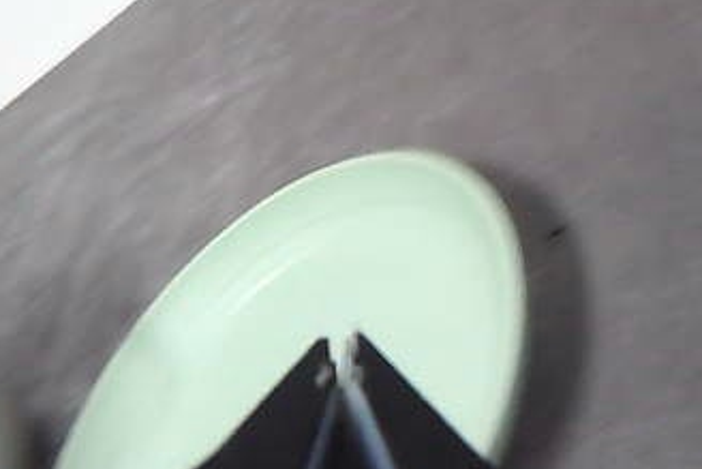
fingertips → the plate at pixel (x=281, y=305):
23.9 centimeters.
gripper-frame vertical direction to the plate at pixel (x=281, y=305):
Down.
